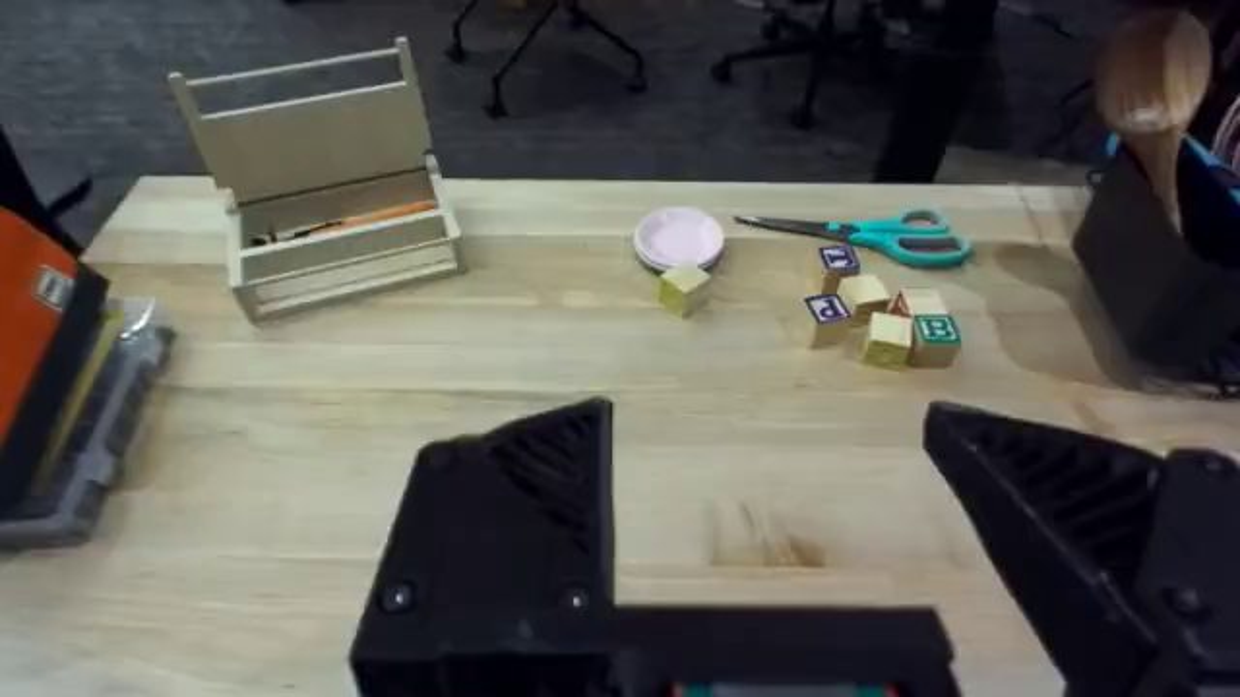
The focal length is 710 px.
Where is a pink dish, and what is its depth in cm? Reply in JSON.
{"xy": [679, 235], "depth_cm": 65.0}
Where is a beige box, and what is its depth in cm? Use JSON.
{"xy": [320, 161], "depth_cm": 62.6}
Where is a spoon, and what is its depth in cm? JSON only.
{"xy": [1155, 57], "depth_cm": 45.9}
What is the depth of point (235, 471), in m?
0.498
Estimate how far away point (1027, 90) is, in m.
2.595
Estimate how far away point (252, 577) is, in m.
0.448
